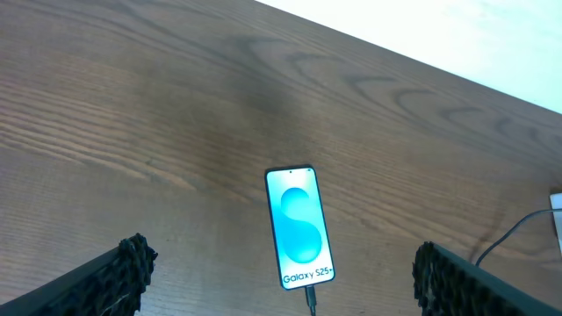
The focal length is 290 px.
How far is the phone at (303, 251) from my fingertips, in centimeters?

29.9 cm

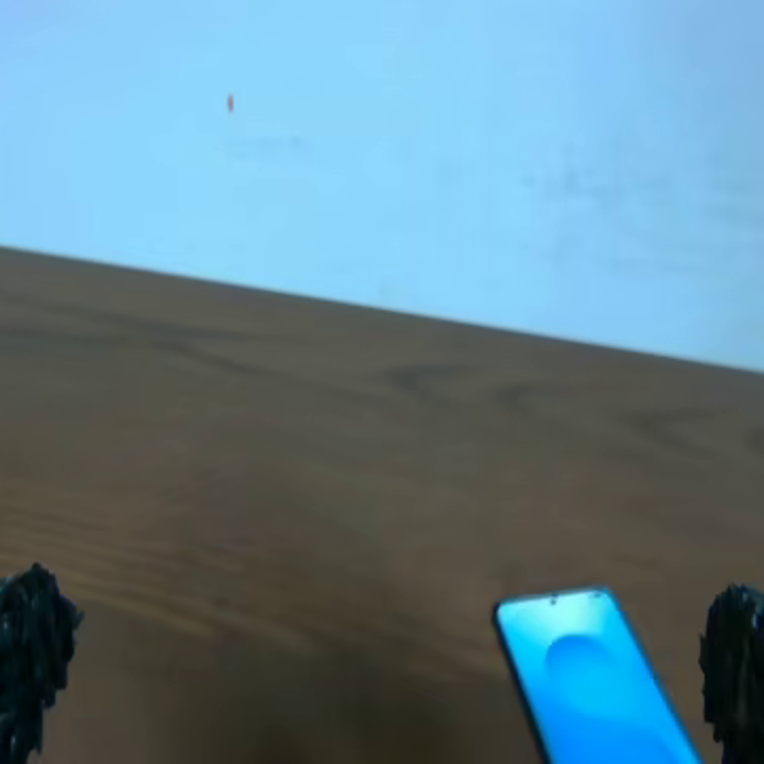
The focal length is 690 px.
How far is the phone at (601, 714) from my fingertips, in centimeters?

30.5 cm

